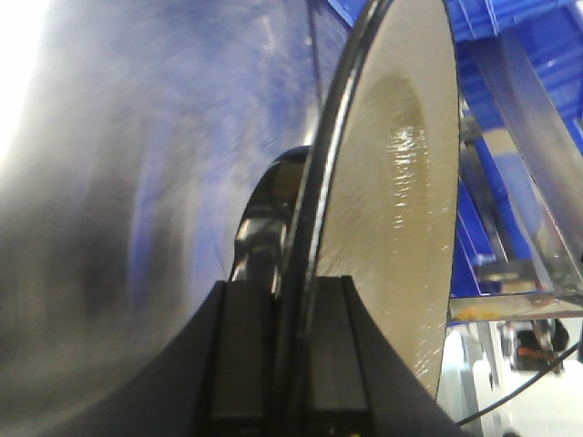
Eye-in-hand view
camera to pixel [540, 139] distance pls about 64.4 cm
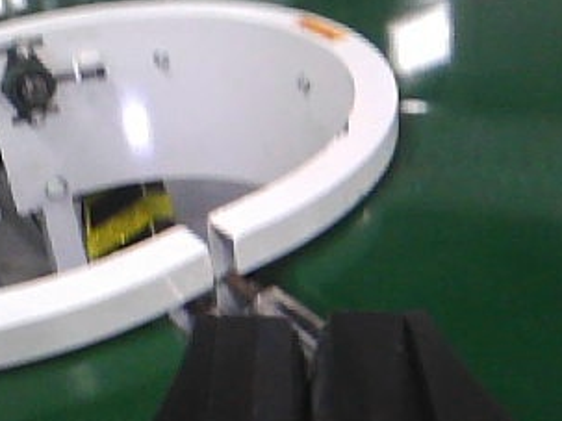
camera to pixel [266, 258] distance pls about 67.1 cm
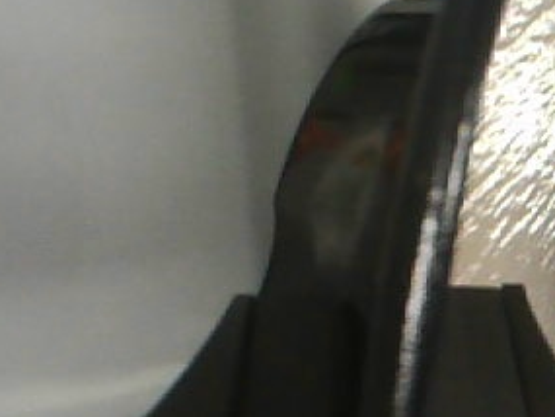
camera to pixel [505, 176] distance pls about 18.3 cm
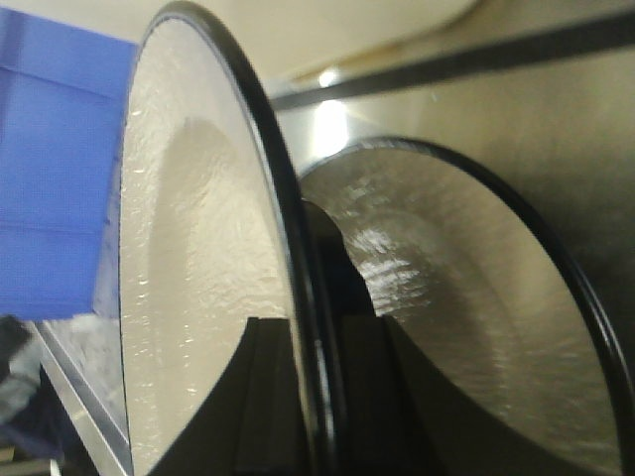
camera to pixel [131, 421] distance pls about 24.4 cm
